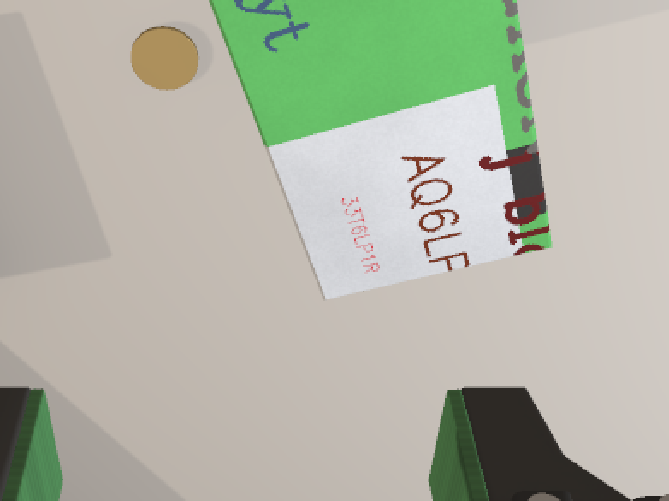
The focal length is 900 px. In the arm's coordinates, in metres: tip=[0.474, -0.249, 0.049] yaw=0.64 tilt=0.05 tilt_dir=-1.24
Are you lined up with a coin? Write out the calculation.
Coin: at (165, 58)
Where the gripper would land: (252, 113)
Error right in the picture ~ -0.029 m
Error up in the picture ~ -0.039 m, after correcting for the viewing angle (in raw pixels, the point is above the landing spot)
Picture right, in the arm's axes = (cos(yaw), sin(yaw)) = (cos(0.64), sin(0.64)) = (0.802, 0.597)
Picture up, in the arm's axes = (-sin(yaw), cos(yaw)) = (-0.597, 0.802)
Move = error right * picture right + error up * picture up = -0.029 * (0.802, 0.597) + (-0.039) * (-0.597, 0.802) = (0.000, -0.049) m
New position = tip + move = (0.474, -0.249) + (0.000, -0.049) = (0.474, -0.298) m
Distance to move = sqrt(0.000**2 + (-0.049)**2) = 0.049 m
Lined up (within 0.02 m)? 0.049 >= 0.02, so no
